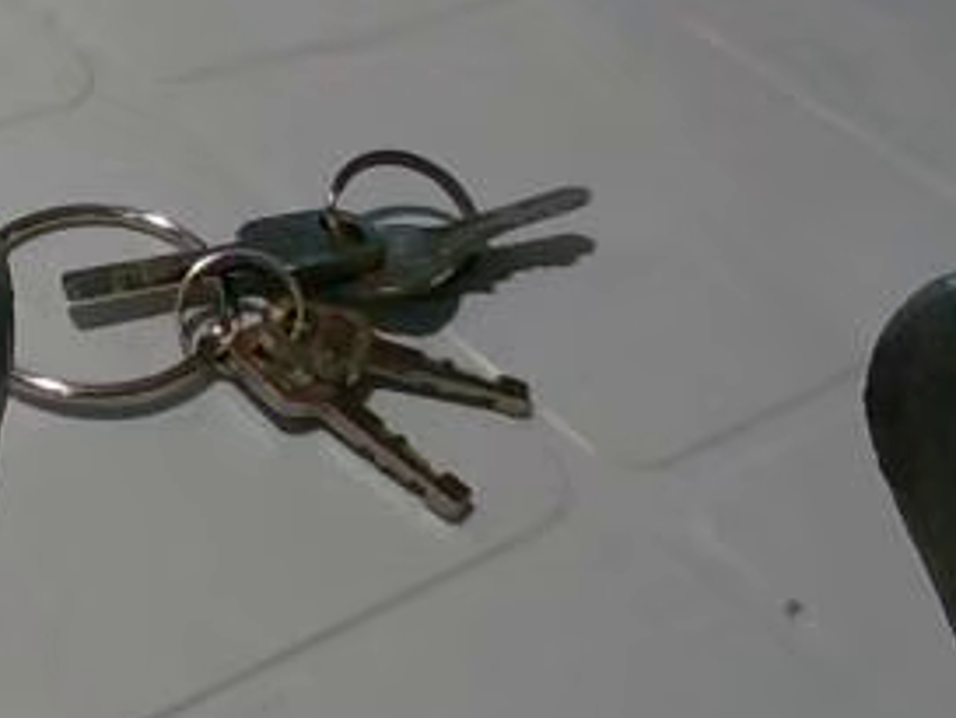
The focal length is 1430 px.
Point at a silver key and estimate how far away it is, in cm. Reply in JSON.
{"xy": [260, 359], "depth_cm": 18.6}
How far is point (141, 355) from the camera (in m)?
0.19
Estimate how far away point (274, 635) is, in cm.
15.7
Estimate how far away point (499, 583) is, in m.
0.17
